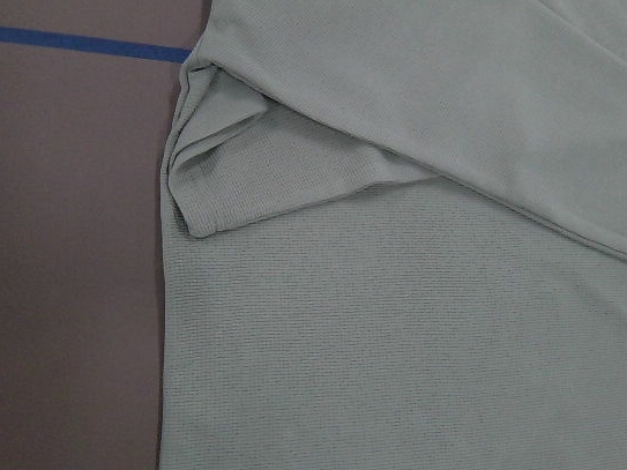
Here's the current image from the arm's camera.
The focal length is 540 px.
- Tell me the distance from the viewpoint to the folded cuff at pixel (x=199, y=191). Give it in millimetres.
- Roughly 328 millimetres.
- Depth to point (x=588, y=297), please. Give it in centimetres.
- The depth is 35.6 centimetres.
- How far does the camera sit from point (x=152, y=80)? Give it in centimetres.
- Point (x=152, y=80) sits about 34.2 centimetres away.
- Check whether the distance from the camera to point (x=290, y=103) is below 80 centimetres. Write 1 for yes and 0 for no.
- 1
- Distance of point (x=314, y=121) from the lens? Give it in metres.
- Maybe 0.352 metres.
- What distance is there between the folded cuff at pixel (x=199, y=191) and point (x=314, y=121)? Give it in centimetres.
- Best guess: 8.8 centimetres.
